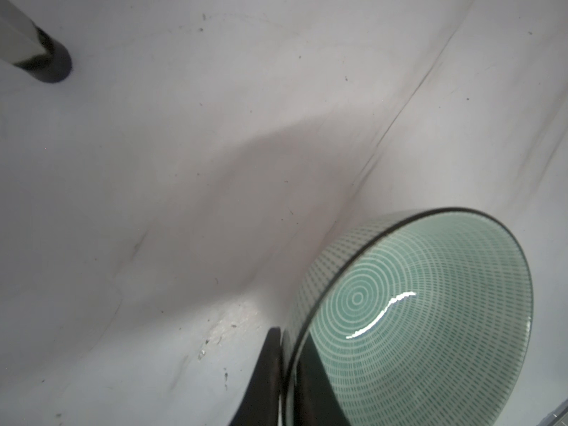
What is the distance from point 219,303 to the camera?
126 millimetres

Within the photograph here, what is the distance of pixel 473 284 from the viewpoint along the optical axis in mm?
113

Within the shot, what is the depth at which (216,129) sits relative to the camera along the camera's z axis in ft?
0.374

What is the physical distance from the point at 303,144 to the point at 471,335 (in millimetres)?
122

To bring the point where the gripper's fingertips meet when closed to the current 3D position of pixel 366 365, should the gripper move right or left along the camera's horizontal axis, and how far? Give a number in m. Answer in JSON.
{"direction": "right", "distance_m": 0.045}

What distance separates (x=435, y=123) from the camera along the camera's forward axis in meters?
0.147

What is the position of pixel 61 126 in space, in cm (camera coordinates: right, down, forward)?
(-9.1, -3.3, 9.9)

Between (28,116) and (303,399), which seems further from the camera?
(28,116)

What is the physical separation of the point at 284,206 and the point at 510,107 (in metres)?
0.175

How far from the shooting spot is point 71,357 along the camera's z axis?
4.38 inches

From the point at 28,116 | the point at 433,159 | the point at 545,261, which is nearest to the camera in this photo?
the point at 28,116

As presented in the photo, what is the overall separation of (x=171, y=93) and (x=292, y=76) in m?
0.058

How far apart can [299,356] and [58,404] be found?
120 millimetres

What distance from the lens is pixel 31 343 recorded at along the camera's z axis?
107mm

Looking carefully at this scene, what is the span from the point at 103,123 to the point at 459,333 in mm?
190

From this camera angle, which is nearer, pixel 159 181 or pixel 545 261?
pixel 159 181

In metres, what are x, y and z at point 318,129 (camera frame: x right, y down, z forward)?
(0.019, -0.042, 0.127)

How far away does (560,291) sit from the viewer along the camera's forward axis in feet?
0.672

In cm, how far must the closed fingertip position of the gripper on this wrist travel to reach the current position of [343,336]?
5.5

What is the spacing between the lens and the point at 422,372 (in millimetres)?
125

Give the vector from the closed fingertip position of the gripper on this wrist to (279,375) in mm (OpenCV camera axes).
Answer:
(-3, -3, -22)

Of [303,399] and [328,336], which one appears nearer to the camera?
[303,399]

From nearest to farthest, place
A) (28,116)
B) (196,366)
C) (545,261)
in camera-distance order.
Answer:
1. (28,116)
2. (196,366)
3. (545,261)

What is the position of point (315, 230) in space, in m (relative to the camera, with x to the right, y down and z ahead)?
(0.018, 0.009, 0.135)

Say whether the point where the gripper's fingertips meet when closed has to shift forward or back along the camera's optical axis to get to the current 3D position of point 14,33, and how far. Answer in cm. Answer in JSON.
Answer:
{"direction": "back", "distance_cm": 2.1}

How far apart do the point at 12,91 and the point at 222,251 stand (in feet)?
0.331

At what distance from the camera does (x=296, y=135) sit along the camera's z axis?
0.408ft
